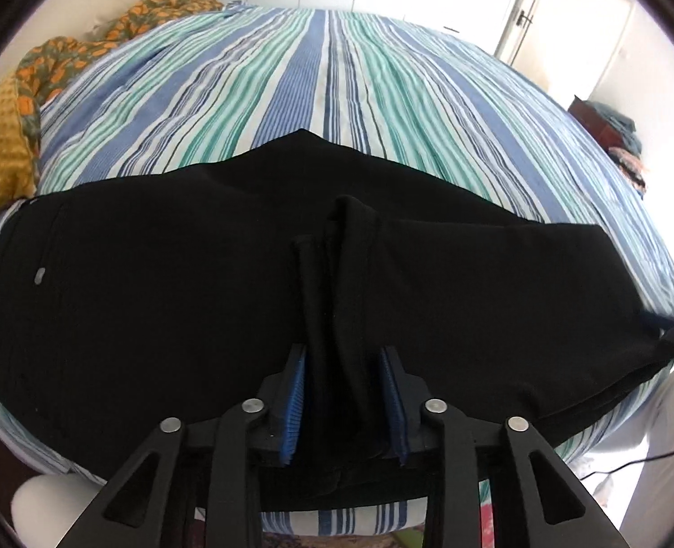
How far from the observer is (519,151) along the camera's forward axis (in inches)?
12.56

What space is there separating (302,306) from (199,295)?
54 mm

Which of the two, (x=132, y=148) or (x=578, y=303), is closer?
(x=578, y=303)

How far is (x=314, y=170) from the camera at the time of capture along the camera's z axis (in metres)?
0.18

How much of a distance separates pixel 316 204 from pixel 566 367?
0.672 feet

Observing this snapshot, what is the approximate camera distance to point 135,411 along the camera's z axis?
0.09m

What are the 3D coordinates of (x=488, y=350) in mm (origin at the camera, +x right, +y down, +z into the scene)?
(85, 42, 134)

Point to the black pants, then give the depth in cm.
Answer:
(165,300), 12.4 cm

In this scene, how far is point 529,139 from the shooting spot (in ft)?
1.15

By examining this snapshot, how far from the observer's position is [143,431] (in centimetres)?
8.8

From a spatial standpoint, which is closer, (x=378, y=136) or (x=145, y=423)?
(x=145, y=423)

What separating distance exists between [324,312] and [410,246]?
2.43 inches

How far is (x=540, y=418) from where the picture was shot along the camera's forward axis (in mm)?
114

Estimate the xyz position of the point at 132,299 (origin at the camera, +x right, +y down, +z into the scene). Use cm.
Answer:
(-11.0, 1.3, 11.9)

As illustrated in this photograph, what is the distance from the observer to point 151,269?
0.13 m

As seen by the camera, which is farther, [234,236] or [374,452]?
[234,236]

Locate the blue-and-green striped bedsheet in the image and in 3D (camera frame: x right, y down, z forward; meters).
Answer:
[327, 89], at (-0.014, -0.250, 0.316)

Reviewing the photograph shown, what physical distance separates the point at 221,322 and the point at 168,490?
9.1 centimetres

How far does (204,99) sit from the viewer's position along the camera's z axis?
276 millimetres
